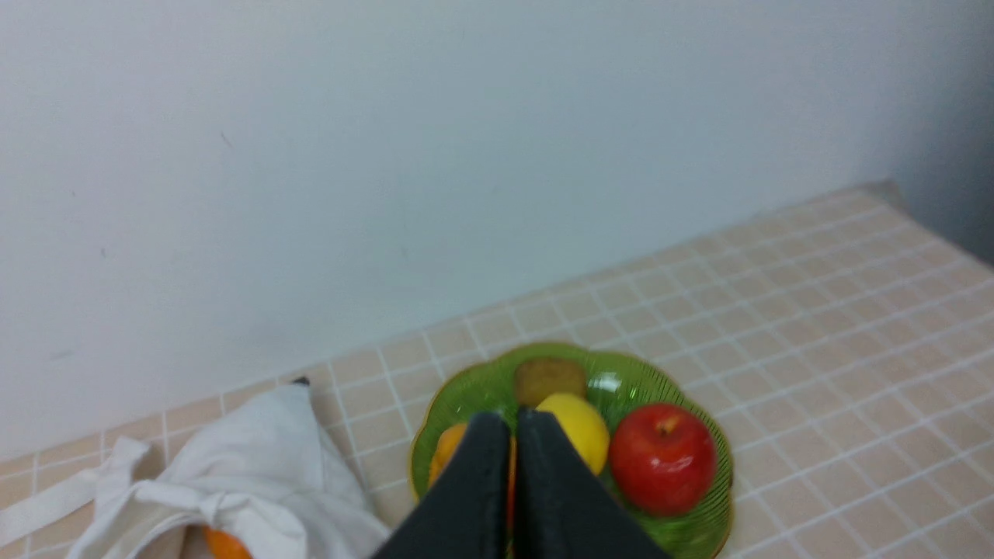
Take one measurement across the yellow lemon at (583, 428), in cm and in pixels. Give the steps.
True size ≈ 6.3 cm
Endpoints: (553, 394), (607, 455)
Size in the image = √((607 − 553)² + (455 − 394)²) = 81 px
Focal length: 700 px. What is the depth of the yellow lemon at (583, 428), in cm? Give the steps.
Distance from the camera = focal length × true size ÷ size in the image = 700 × 6.3 ÷ 81 = 54.4 cm
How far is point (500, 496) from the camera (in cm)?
8.8
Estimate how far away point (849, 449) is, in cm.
61.8
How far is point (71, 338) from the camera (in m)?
0.536
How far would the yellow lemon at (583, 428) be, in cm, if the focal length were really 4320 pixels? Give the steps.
Distance from the camera = focal length × true size ÷ size in the image = 4320 × 6.3 ÷ 81 = 336.0 cm
